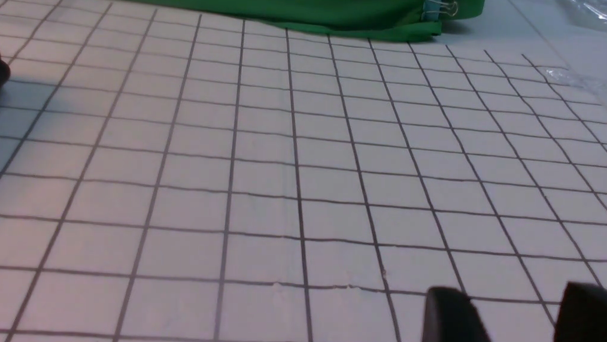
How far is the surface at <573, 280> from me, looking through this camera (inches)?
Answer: 13.4 in, roughly.
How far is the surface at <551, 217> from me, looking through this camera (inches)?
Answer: 15.4 in, roughly.
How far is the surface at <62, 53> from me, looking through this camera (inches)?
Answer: 19.5 in, roughly.
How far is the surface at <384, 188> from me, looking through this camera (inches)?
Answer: 15.4 in, roughly.
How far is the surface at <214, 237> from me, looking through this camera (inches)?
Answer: 12.9 in, roughly.
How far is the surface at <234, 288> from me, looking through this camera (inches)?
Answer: 11.8 in, roughly.
